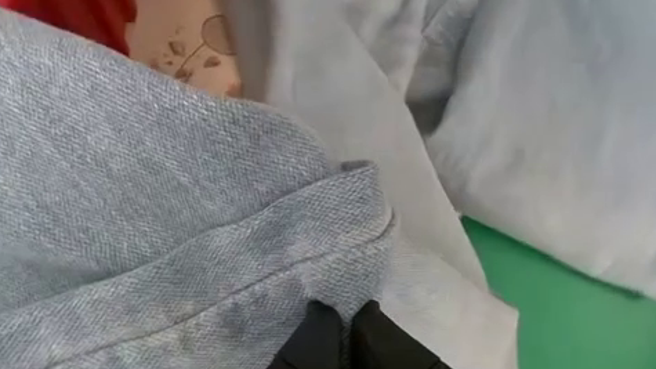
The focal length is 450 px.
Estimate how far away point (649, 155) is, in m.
0.32
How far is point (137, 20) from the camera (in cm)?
30.3
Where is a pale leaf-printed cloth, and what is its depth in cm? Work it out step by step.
Location: (188, 49)
Edges: (127, 44), (229, 44)
Span in the image = 229 - 127 = 102 px
Physical span: about 6.9 cm
Distance from the camera = focal length * physical span / span in the image = 450 * 6.9 / 102 = 30.4 cm
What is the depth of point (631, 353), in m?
0.35
